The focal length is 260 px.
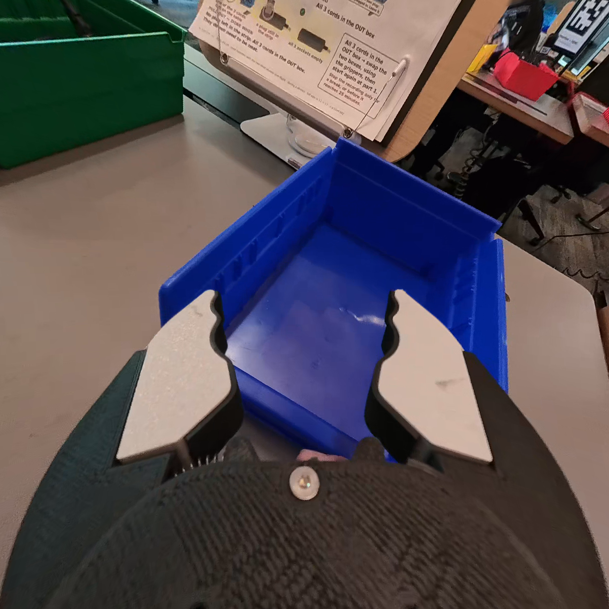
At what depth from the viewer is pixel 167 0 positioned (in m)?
2.855

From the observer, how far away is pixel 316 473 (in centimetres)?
5.2

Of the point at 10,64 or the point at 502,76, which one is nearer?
the point at 10,64

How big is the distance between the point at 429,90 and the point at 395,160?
73 millimetres

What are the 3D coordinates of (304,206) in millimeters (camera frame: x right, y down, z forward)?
(0, -110, 286)

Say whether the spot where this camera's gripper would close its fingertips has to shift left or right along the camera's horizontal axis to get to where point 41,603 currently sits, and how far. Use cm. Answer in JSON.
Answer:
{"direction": "left", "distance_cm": 4.1}

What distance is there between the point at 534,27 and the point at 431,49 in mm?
1826

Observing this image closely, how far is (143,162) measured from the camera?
0.340 meters

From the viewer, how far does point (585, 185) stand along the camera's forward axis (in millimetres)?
1521

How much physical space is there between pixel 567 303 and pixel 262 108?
25.94 inches

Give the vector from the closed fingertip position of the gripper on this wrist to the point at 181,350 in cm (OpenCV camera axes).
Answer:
(-4.1, 2.3, -5.9)

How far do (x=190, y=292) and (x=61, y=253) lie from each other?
183 millimetres

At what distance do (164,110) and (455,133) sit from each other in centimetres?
168.0

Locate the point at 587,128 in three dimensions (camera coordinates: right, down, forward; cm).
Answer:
(114.3, -70.9, 103.1)

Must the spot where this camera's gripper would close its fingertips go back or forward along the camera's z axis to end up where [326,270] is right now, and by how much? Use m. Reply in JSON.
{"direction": "forward", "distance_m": 0.177}

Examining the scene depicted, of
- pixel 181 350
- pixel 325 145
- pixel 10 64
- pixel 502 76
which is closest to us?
pixel 181 350

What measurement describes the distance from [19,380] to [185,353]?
0.649 feet

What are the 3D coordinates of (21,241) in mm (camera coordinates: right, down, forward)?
(-265, -59, 239)

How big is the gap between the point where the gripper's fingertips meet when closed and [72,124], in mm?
376

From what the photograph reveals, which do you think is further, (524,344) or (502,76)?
(502,76)

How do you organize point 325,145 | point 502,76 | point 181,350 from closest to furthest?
point 181,350, point 325,145, point 502,76

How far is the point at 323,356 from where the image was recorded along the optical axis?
0.257m

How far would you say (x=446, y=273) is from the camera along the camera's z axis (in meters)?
0.326

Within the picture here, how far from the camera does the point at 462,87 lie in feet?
3.734

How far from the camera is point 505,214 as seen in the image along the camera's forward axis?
2003 mm

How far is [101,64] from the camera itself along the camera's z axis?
0.948ft
